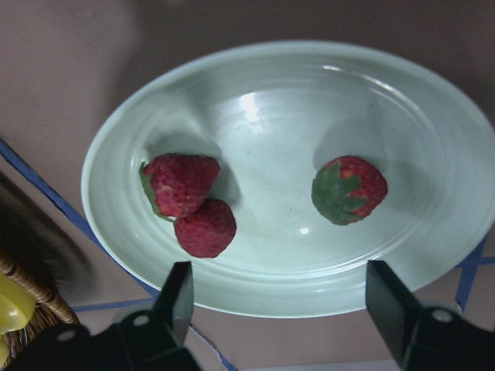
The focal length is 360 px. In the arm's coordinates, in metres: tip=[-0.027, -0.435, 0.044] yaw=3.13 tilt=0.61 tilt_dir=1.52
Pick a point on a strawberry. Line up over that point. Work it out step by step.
Strawberry: at (349, 187)
Where the gripper would land: (278, 193)
Offset right in the picture: about 0.030 m
Offset up in the picture: about 0.028 m
Picture right, in the arm's axes = (cos(yaw), sin(yaw)) = (cos(3.13), sin(3.13)) = (-1.000, 0.012)
Picture up, in the arm's axes = (-sin(yaw), cos(yaw)) = (-0.012, -1.000)
Move = offset right * picture right + offset up * picture up = 0.030 * (-1.000, 0.012) + 0.028 * (-0.012, -1.000) = (-0.030, -0.028) m
Target = tip + move = (-0.027, -0.435) + (-0.030, -0.028) = (-0.057, -0.463) m
Length of the move = sqrt((-0.030)^2 + (-0.028)^2) = 0.041 m
Lined up to begin with (within 0.02 m)? 0.041 >= 0.02, so no
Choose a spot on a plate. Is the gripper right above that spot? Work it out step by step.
Plate: at (275, 108)
Where the gripper would land: (278, 193)
Offset right in the picture: about -0.003 m
Offset up in the picture: about 0.055 m
Picture right, in the arm's axes = (cos(yaw), sin(yaw)) = (cos(3.13), sin(3.13)) = (-1.000, 0.012)
Picture up, in the arm's axes = (-sin(yaw), cos(yaw)) = (-0.012, -1.000)
Move = offset right * picture right + offset up * picture up = -0.003 * (-1.000, 0.012) + 0.055 * (-0.012, -1.000) = (0.002, -0.055) m
Target = tip + move = (-0.027, -0.435) + (0.002, -0.055) = (-0.025, -0.490) m
Length of the move = sqrt(0.002^2 + (-0.055)^2) = 0.055 m
Lined up (within 0.02 m)? 0.055 >= 0.02, so no
